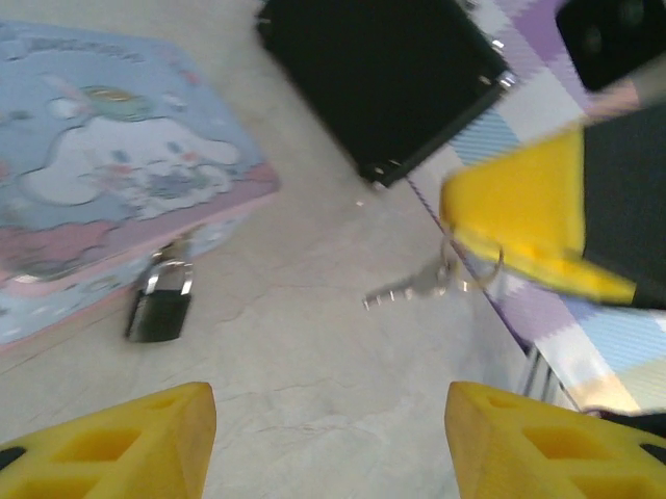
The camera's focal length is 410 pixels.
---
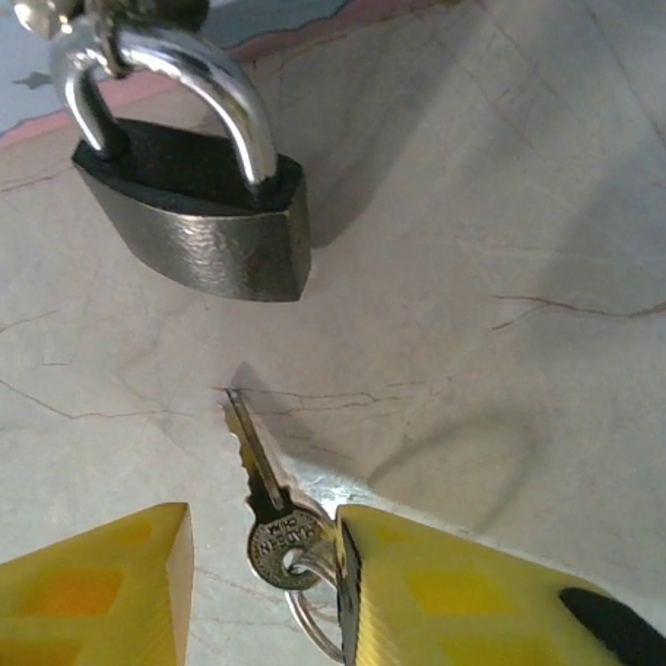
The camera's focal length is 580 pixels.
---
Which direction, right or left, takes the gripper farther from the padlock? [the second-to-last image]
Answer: Right
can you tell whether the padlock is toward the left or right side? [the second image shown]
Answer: Left
